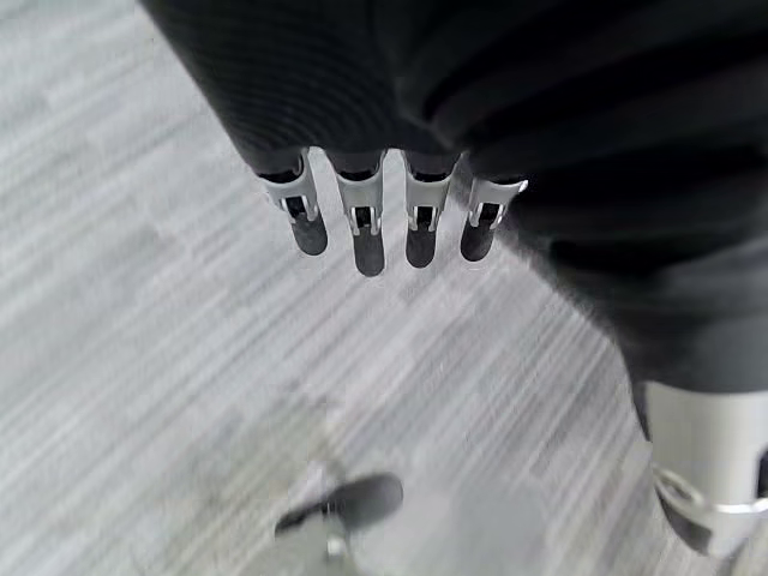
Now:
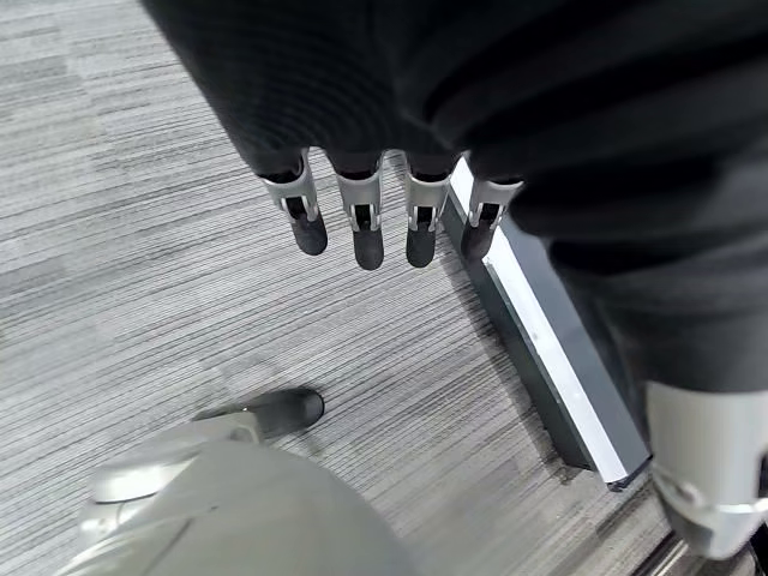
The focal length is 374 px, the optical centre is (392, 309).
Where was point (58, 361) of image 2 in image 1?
[287, 496]
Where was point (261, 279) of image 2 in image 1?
[410, 358]
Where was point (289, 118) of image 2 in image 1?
on the gripper
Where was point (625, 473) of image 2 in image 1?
out of view
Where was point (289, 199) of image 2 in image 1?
on the gripper
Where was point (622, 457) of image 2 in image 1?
out of view
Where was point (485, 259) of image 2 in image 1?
hidden
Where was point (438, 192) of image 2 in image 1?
on the gripper
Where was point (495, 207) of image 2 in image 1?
on the gripper
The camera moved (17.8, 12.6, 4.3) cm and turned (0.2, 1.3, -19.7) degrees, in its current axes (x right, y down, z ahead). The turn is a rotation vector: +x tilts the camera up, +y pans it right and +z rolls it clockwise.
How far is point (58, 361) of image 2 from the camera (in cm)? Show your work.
Same point in image 1: (287, 496)
Lens distortion: small
Corrected for the turn = (287, 496) rotated by (-0.2, -1.3, 19.7) degrees = (220, 451)
Parallax in x = 220 - 58 = 162 px
Pixels from centre = 220 - 392 = -172 px
Depth = (focal length × move right - pixels from centre × move ahead) / parallax = (374 × 17.8 - (-172) × 4.3) / 162 = (6657.2 - (-739.6)) / 162 = 7396.8 / 162 = 45.7 cm
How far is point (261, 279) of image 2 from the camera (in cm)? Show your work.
Same point in image 1: (410, 358)
Lens distortion: small
Corrected for the turn = (410, 358) rotated by (-0.2, -1.3, 19.7) degrees = (384, 361)
Parallax in x = 384 - 261 = 123 px
Pixels from centre = 384 - 392 = -8 px
Depth = (focal length × move right - pixels from centre × move ahead) / parallax = (374 × 17.8 - (-8) × 4.3) / 123 = (6657.2 - (-34.4)) / 123 = 6691.6 / 123 = 54.4 cm
